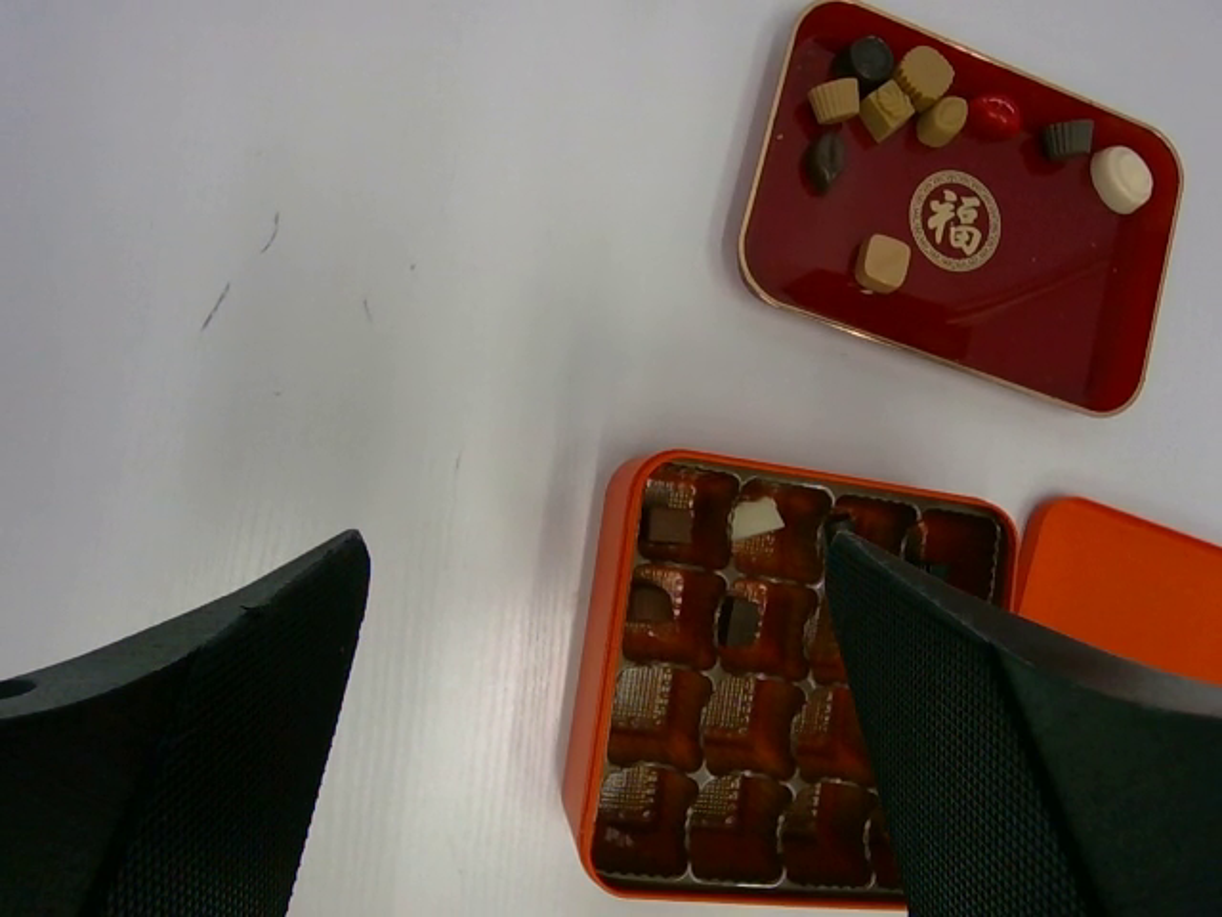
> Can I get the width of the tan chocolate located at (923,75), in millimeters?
About 28 mm across.
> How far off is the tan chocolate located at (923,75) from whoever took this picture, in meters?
The depth is 0.39 m.
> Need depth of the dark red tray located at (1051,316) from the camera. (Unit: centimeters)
About 41 cm.
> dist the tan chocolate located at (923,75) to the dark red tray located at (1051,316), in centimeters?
Best guess: 15 cm.
